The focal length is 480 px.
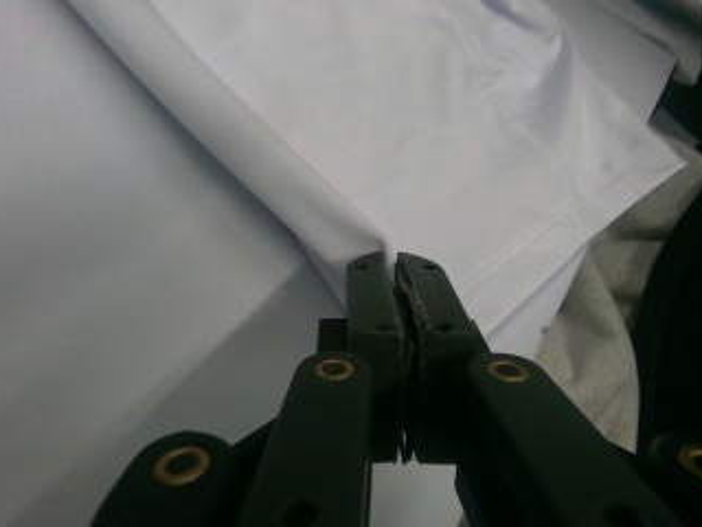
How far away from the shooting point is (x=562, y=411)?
0.062 meters

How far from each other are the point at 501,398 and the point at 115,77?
12.0cm

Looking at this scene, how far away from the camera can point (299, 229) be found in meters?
0.102

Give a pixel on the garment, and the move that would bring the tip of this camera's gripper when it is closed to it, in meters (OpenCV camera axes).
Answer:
(455, 141), offset (0.027, -0.049, 0.050)

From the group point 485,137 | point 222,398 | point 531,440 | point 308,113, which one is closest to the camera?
point 531,440

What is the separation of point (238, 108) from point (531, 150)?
0.394 feet

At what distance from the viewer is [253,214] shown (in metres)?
0.111

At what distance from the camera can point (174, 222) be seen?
11.2 cm

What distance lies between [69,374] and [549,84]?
20.2 centimetres

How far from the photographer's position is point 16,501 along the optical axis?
0.265ft

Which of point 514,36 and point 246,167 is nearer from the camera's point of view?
point 246,167

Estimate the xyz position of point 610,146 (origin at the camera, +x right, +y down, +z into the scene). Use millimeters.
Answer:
(110, -50, 200)

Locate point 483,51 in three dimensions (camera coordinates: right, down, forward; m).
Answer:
(0.054, -0.086, 0.192)

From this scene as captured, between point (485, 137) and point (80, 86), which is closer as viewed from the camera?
point (80, 86)

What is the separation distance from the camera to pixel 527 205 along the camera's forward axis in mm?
166

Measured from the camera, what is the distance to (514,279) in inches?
5.84

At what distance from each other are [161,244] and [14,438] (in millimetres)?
46

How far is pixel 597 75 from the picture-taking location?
8.95 inches
